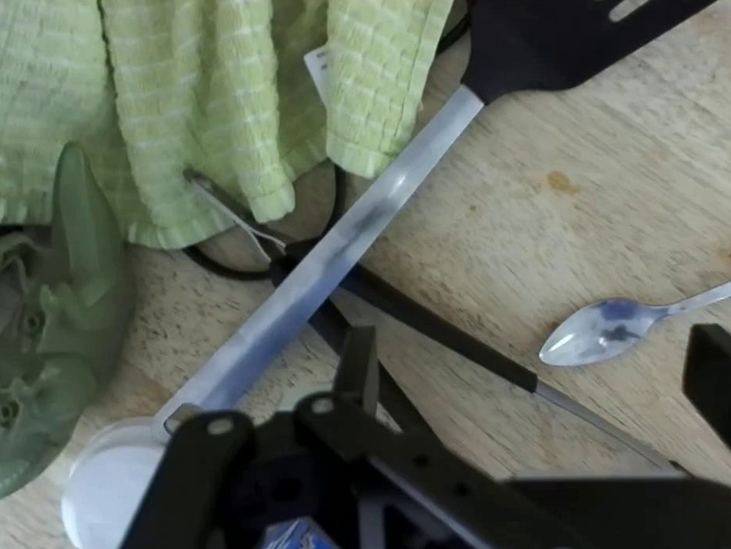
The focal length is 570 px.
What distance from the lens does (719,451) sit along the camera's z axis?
248 millimetres

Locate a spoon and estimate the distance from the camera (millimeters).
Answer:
[599,334], 243 millimeters

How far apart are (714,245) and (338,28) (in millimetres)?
181

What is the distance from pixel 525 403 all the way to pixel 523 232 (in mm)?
80

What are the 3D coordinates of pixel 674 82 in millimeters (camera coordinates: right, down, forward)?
(131, -81, 232)

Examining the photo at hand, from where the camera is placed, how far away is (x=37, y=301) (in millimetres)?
241

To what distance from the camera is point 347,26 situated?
0.212 m

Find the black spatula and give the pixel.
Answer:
(553,37)

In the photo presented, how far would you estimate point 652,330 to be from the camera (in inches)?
9.72

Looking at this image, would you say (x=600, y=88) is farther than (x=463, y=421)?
No

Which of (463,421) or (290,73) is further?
(463,421)

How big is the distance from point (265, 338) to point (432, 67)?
0.137 meters

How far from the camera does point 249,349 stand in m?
0.250

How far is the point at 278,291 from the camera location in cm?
24.1

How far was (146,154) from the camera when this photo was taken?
24.9cm

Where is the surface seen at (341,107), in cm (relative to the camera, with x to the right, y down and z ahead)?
(-0.9, -6.4, 22.2)

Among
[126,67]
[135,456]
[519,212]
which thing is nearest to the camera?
[126,67]

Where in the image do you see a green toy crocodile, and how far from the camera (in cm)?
[58,330], 24.8 cm

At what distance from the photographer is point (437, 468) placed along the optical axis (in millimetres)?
89

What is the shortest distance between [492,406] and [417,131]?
13.2 cm

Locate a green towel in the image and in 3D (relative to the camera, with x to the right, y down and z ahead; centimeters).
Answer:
(185,96), at (-7.0, -7.0, 23.5)
